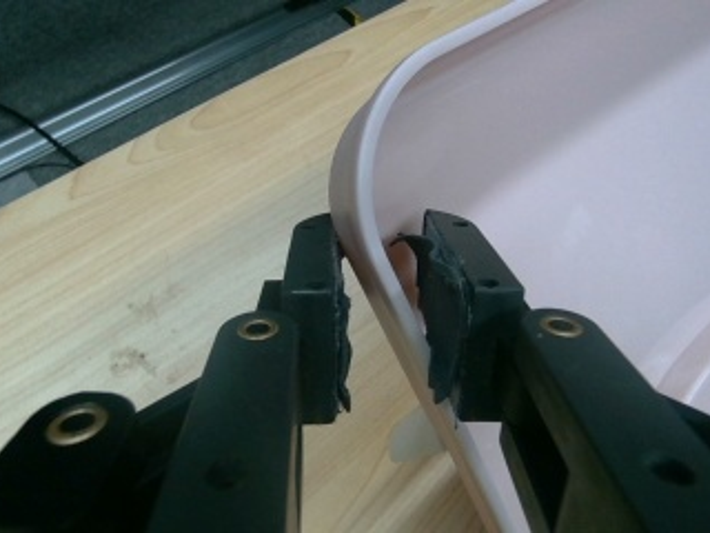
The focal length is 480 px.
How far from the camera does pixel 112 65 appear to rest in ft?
3.59

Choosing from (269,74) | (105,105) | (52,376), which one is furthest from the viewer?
(105,105)

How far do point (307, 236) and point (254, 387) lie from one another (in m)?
0.05

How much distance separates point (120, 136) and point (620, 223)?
1061 mm

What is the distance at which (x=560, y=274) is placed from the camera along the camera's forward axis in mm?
190

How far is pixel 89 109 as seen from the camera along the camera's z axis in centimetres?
103.5

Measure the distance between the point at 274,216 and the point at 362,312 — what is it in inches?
3.25

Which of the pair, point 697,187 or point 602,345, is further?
point 697,187

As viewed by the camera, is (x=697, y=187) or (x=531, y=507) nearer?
(x=531, y=507)

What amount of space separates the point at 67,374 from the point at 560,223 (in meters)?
0.25

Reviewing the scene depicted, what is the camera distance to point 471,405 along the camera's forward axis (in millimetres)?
91

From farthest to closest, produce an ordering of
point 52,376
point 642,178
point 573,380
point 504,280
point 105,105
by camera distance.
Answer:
point 105,105, point 52,376, point 642,178, point 504,280, point 573,380

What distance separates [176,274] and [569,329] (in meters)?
0.24

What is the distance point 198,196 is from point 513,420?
259mm

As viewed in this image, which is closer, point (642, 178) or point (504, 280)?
point (504, 280)

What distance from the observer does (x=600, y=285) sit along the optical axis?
0.20 m

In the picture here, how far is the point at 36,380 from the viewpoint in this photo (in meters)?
0.24

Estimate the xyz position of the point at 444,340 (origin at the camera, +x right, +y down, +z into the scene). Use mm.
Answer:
(18, 15, 96)

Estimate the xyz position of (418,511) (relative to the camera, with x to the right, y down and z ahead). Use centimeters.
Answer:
(3.2, 12.6, 24.6)

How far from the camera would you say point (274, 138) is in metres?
0.33

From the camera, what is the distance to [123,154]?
30.3 cm

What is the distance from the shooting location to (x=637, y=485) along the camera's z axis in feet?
0.17

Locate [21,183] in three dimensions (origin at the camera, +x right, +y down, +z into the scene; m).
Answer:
(-0.668, -0.166, 0.940)
